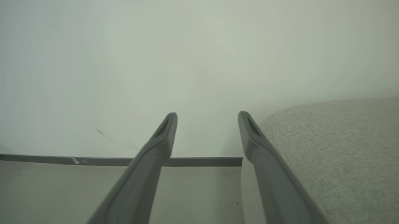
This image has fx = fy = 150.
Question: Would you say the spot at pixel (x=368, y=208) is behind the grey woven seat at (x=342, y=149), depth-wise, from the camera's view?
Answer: No.

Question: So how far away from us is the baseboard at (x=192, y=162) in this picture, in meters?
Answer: Along the camera's viewing axis, the baseboard at (x=192, y=162) is 0.552 m out.

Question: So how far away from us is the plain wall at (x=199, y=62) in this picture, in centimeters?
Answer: The plain wall at (x=199, y=62) appears at a camera distance of 34.5 cm.

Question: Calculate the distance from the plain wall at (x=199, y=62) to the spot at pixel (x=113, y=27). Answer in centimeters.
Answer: The straight-line distance between the plain wall at (x=199, y=62) and the spot at pixel (x=113, y=27) is 19.5 cm.

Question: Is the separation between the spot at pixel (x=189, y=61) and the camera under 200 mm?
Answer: No.

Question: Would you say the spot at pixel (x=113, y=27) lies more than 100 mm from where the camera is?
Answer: Yes.

